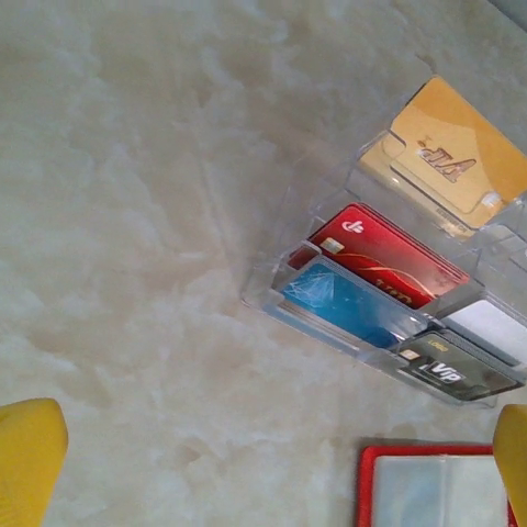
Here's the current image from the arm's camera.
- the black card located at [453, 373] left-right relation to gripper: right
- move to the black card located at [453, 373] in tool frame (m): 0.117 right, 0.118 down, 0.159 forward
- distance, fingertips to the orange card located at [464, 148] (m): 0.181
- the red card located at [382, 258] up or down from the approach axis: down
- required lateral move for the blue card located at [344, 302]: right
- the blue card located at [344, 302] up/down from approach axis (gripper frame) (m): 0.054 down
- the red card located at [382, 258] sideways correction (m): 0.056 right
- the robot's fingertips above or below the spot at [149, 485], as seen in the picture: above
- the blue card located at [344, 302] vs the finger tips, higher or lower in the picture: higher
